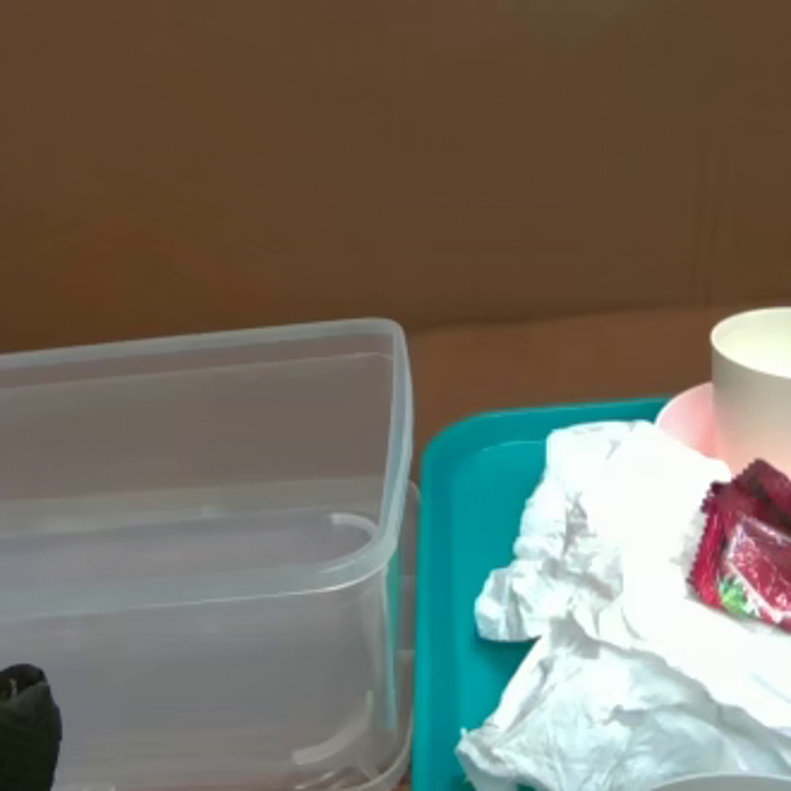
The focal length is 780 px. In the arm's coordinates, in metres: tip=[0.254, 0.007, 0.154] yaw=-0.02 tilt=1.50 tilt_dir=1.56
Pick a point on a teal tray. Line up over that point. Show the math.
Teal tray: at (482, 466)
Where the gripper would land: below the image
Offset right in the image ~ 0.012 m
Offset up in the image ~ 0.298 m
Image right, in the arm's axes = (cos(yaw), sin(yaw)) = (cos(-0.02), sin(-0.02)) = (1.000, -0.020)
Image up, in the arm's axes = (-sin(yaw), cos(yaw)) = (0.020, 1.000)
Move = offset right * image right + offset up * image up = 0.012 * (1.000, -0.020) + 0.298 * (0.020, 1.000) = (0.018, 0.298) m
Target = tip + move = (0.254, 0.007) + (0.018, 0.298) = (0.272, 0.305) m
Length of the move = sqrt(0.018**2 + 0.298**2) = 0.299 m
Lined up before moving (within 0.02 m)? 0.299 >= 0.02, so no
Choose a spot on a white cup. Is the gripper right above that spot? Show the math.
White cup: at (780, 408)
Where the gripper would land: below the image
Offset right in the image ~ 0.130 m
Offset up in the image ~ 0.206 m
Image right, in the arm's axes = (cos(yaw), sin(yaw)) = (cos(-0.02), sin(-0.02)) = (1.000, -0.020)
Image up, in the arm's axes = (-sin(yaw), cos(yaw)) = (0.020, 1.000)
Move = offset right * image right + offset up * image up = 0.130 * (1.000, -0.020) + 0.206 * (0.020, 1.000) = (0.134, 0.203) m
Target = tip + move = (0.254, 0.007) + (0.134, 0.203) = (0.388, 0.210) m
Length of the move = sqrt(0.134**2 + 0.203**2) = 0.243 m
Lined up (within 0.02 m)? 0.243 >= 0.02, so no
